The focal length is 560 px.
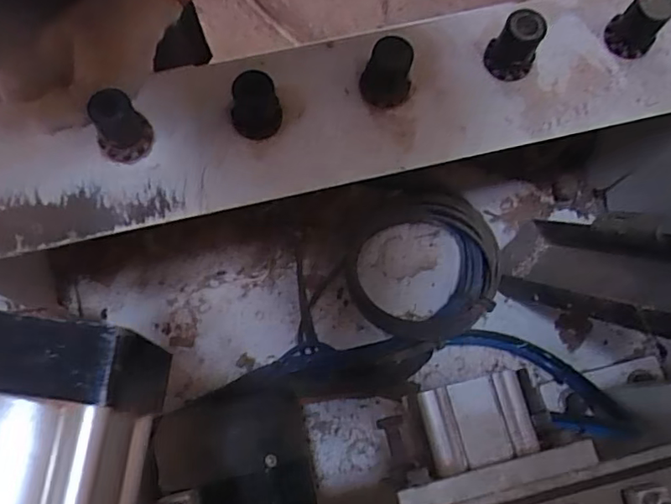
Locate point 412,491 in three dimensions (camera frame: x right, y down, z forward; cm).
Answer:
(4.4, 13.8, 31.2)

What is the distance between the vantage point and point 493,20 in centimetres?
46.2

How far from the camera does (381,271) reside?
1.982 feet

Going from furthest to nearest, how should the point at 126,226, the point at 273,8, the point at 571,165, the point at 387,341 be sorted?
the point at 273,8 > the point at 571,165 > the point at 387,341 > the point at 126,226

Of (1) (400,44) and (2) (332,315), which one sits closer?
(1) (400,44)

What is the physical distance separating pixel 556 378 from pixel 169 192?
0.413 metres

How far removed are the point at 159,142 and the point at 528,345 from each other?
0.405 m

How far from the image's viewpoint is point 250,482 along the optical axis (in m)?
0.399

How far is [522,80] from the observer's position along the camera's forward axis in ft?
1.491

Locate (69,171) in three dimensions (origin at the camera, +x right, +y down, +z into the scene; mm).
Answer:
(-194, -58, 405)

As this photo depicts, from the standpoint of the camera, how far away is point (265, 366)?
56.1 cm

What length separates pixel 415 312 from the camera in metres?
0.595

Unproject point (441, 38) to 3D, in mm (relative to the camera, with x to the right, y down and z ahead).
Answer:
(81, -164, 455)

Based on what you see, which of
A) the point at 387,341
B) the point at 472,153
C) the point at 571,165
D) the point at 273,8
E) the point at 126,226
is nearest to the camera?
the point at 126,226

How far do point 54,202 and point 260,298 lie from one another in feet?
0.789

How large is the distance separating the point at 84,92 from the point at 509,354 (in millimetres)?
461

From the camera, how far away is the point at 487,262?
568mm

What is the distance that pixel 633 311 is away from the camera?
0.462m

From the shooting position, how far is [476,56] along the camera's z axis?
0.459 metres

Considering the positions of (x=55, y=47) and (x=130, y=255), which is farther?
(x=130, y=255)

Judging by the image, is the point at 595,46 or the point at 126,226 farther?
the point at 595,46

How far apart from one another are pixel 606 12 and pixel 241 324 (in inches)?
16.62

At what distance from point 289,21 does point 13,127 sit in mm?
1032
